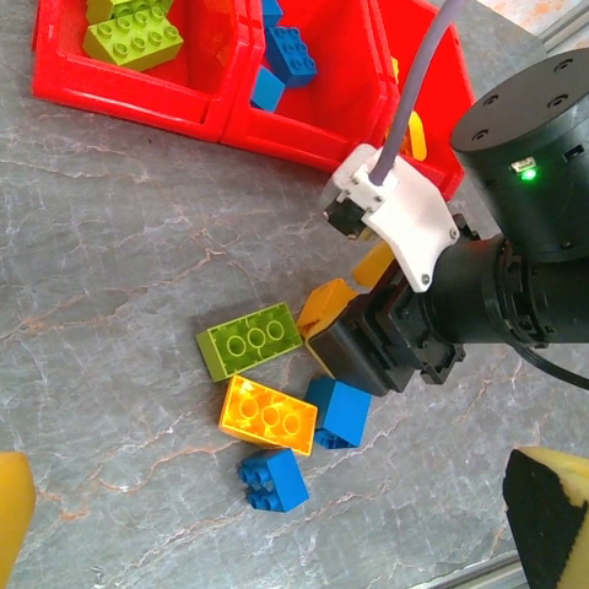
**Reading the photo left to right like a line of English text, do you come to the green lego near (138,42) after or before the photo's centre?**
before

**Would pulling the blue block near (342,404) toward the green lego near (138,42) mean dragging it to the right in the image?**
no

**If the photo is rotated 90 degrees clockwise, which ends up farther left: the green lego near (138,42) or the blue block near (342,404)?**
the blue block

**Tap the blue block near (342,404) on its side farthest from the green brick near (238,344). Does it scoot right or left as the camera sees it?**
left

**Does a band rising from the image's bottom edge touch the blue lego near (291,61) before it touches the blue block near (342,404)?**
no

